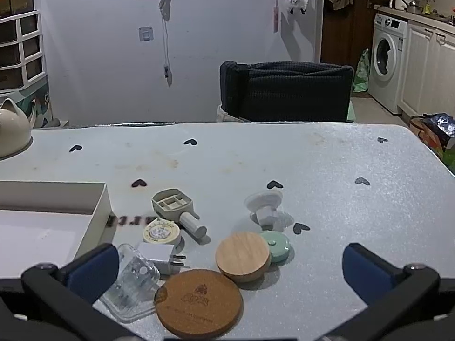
1. If the wooden lid and the tape roll swapped places, which way would the wooden lid have to move across the image, right or left?
left
2. If tape were laid horizontally from the left edge of the picture, which would it reach only using more tape, the mint disc or the white plug?
the mint disc
3. Would it be wrong to deny that the white knob is to the right of the tape roll, from the camera's perspective?
yes
4. Which side of the white plug, right or left, should a spoon go if it must sit between the white plug and the mint disc in the picture?
right
